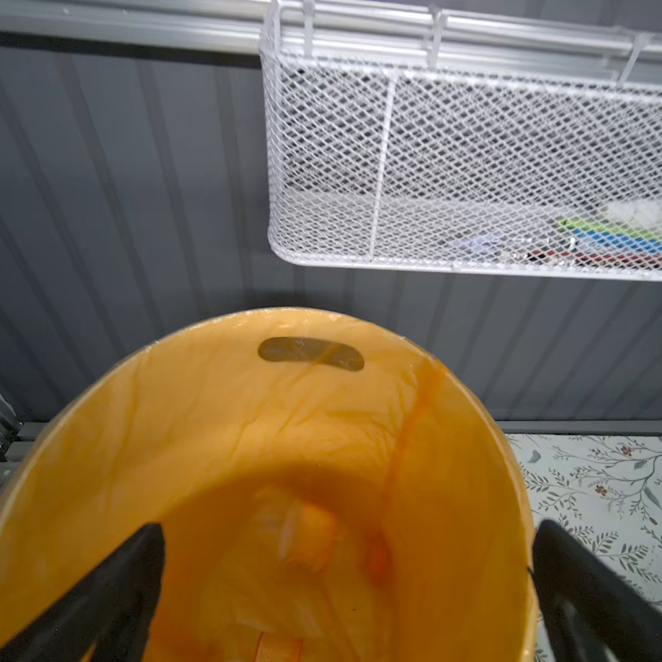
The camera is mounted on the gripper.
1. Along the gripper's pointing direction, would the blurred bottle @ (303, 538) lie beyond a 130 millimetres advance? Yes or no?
Yes.
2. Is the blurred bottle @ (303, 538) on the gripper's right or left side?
Left.
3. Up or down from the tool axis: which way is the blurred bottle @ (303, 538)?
Down.
